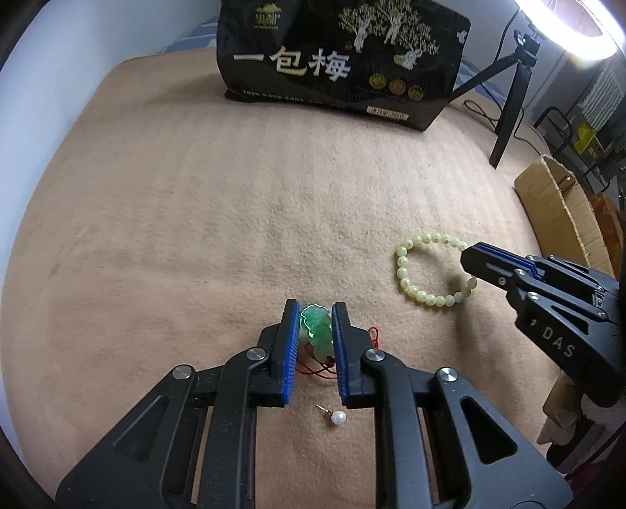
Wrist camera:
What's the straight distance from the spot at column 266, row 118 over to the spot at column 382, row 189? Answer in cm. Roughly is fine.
~12cm.
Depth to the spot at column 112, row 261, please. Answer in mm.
~124mm.
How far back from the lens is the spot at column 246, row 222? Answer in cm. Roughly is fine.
~15cm.
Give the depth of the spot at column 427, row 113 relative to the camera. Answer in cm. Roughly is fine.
~20cm.
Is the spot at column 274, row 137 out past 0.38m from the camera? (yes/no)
No.
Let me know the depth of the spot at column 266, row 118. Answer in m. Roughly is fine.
~0.20m.
